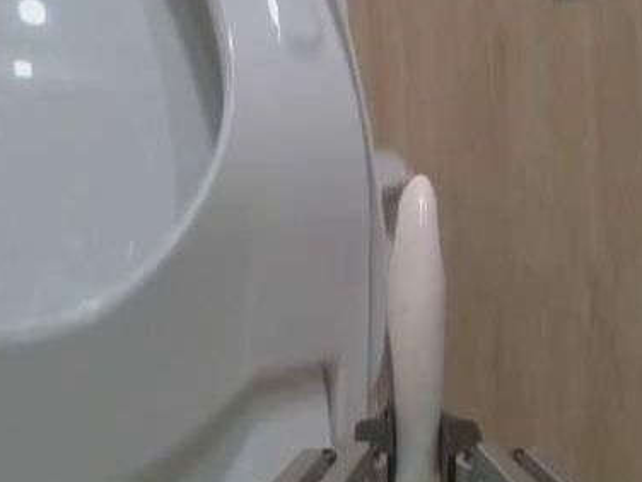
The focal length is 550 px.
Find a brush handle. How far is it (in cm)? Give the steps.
Location: (414, 340)
Opposite edges: (390, 337), (444, 337)
Apparent size = 444 - 390 = 54 px
Actual size: about 1.8 cm
Depth = focal length * actual size / apparent size = 550 * 1.8 / 54 = 18.3 cm
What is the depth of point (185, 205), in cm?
34.0
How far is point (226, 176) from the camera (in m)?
0.280
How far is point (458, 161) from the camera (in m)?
0.672
